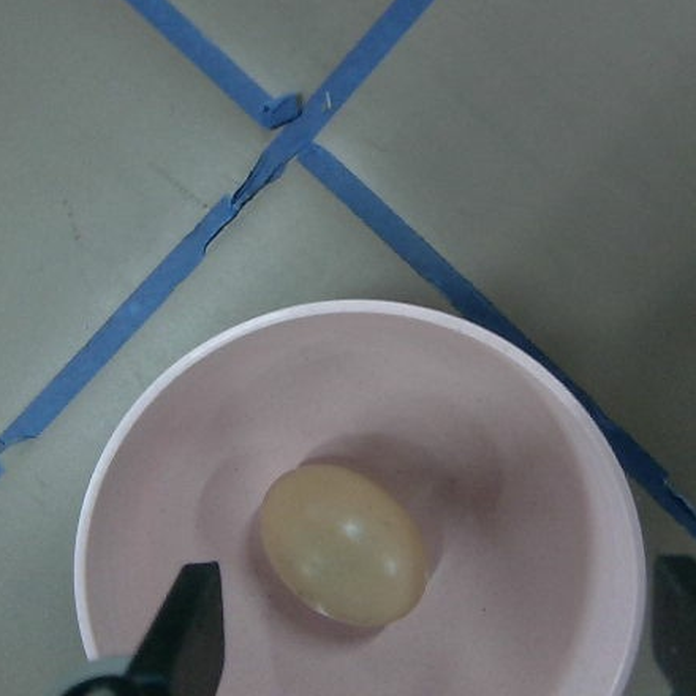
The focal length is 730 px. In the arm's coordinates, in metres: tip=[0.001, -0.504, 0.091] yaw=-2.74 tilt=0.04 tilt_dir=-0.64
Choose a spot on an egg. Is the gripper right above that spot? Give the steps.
Egg: at (342, 544)
Going straight down, the gripper lands at: (417, 470)
Error right in the picture ≈ -0.023 m
Error up in the picture ≈ -0.012 m
Picture right, in the arm's axes = (cos(yaw), sin(yaw)) = (cos(-2.74), sin(-2.74)) = (-0.920, -0.391)
Picture up, in the arm's axes = (-sin(yaw), cos(yaw)) = (0.391, -0.920)
Move = error right × picture right + error up × picture up = -0.023 × (-0.920, -0.391) + (-0.012) × (0.391, -0.920) = (0.016, 0.020) m
Target = tip + move = (0.001, -0.504) + (0.016, 0.020) = (0.017, -0.484) m
Length of the move = √(0.016² + 0.020²) = 0.026 m
Lined up (within 0.02 m)? 0.026 ≥ 0.02, so no
